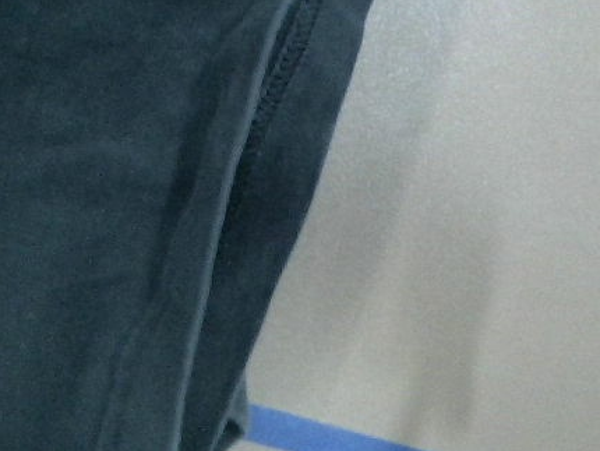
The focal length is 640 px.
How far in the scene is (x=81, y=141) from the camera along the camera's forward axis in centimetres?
15.2

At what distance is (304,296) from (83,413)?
0.198 ft

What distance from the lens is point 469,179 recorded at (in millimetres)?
184

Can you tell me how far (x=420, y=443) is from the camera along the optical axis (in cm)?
18.1

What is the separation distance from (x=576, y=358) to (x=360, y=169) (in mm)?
91

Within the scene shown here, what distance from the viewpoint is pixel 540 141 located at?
0.19m

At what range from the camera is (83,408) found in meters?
0.15

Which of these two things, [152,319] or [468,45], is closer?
[152,319]

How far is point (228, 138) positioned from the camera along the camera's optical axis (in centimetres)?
15.5

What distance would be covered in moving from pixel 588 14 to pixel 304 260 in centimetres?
11.6

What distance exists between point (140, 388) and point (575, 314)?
0.13 m

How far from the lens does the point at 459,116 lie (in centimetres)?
18.2

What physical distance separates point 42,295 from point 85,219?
19 mm

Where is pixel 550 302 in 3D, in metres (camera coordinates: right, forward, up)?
(0.076, 0.192, -0.023)

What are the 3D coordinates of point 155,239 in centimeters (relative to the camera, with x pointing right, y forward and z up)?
(-3.4, 15.4, -0.3)

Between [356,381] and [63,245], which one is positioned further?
[356,381]

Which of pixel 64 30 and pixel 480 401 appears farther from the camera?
pixel 480 401

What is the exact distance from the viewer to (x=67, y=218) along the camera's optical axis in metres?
0.15

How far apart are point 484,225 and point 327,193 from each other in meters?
0.05

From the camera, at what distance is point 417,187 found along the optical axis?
17.9 centimetres

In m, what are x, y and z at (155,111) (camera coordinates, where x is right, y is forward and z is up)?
(-0.034, 0.156, 0.027)
